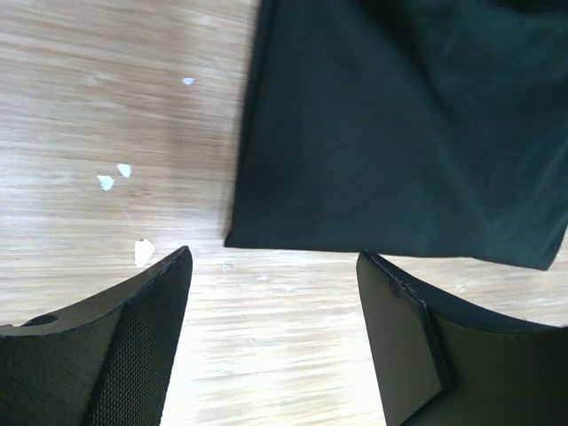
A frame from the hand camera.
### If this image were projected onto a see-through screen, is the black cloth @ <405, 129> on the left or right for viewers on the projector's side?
right

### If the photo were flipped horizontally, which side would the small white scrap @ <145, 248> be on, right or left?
right

